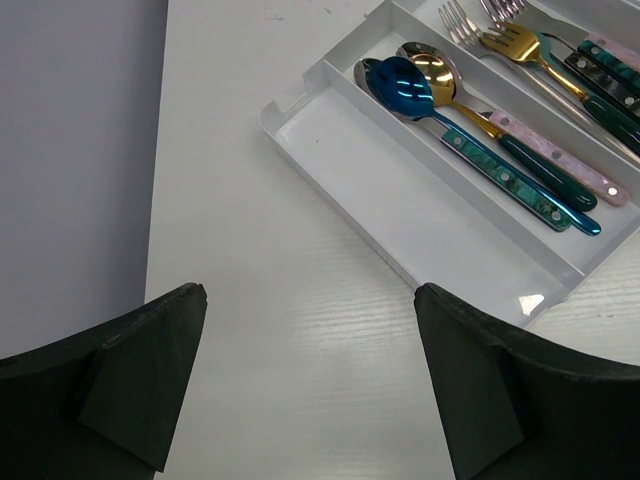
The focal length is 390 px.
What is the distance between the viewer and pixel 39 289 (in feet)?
0.903

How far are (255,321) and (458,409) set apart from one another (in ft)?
0.748

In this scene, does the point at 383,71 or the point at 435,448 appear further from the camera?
the point at 383,71

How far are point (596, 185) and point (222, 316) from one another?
0.300 metres

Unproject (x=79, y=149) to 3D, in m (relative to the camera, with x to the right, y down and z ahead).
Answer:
(-0.204, -0.081, 0.325)

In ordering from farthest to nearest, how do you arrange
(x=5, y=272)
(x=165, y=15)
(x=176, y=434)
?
1. (x=165, y=15)
2. (x=176, y=434)
3. (x=5, y=272)

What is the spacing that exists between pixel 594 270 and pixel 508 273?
5.3cm

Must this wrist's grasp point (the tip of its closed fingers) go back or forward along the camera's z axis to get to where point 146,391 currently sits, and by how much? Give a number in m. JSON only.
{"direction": "back", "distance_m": 0.047}

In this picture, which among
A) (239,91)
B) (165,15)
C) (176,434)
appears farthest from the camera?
(165,15)

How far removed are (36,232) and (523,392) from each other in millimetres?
322

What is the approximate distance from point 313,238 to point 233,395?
0.450ft

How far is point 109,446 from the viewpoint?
8.5 cm

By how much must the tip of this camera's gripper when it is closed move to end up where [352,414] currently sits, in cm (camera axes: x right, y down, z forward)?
(2.7, 10.5, 12.9)

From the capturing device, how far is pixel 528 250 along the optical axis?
28.1 centimetres

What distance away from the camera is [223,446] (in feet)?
0.951

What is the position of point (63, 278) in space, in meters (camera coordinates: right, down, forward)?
(-0.198, 0.025, 0.295)

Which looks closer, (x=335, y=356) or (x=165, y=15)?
(x=335, y=356)

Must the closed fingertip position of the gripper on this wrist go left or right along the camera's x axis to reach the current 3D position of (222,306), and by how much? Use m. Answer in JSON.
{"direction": "left", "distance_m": 0.077}

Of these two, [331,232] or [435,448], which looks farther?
[331,232]

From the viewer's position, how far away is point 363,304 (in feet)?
0.981

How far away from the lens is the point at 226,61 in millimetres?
397

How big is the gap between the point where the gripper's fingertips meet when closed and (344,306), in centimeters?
15.7

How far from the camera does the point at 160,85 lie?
1.393ft

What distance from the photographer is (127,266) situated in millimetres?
354

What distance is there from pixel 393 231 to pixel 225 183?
0.157 m

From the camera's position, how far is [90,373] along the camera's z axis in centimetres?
7.9

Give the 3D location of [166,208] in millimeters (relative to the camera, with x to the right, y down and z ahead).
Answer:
(-144, -34, 359)
